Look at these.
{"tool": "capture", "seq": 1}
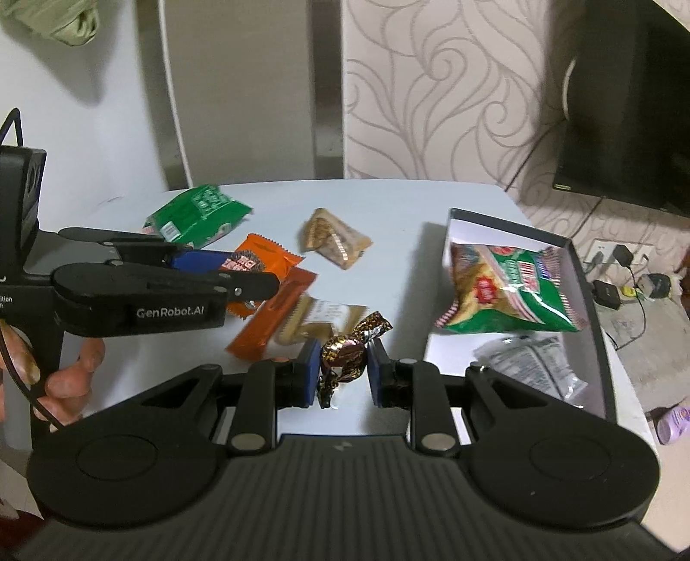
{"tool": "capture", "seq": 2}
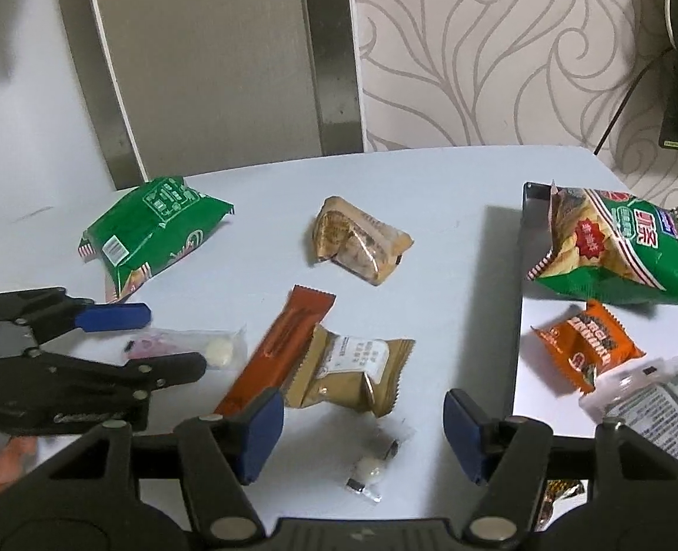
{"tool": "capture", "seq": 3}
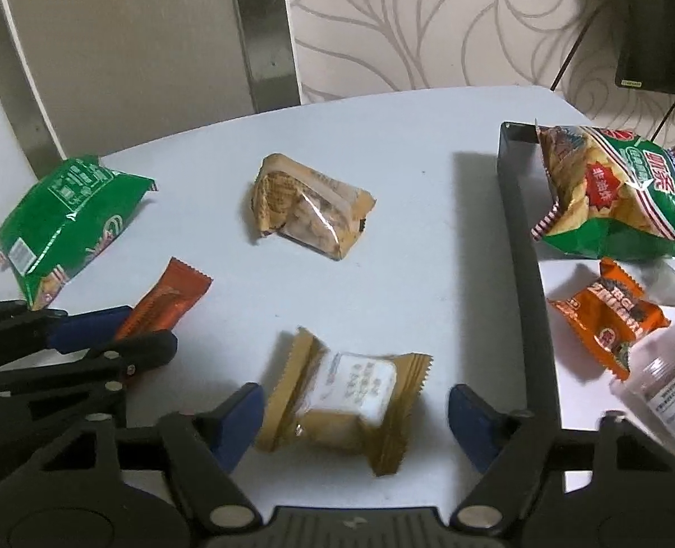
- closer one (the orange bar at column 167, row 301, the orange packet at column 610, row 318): the orange packet
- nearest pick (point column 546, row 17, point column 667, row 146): point column 546, row 17
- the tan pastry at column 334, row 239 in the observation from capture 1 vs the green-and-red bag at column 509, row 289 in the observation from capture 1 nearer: the green-and-red bag
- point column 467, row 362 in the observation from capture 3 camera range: 19 centimetres
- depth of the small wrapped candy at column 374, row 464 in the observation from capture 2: 21 centimetres
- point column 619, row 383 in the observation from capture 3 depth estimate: 16 centimetres
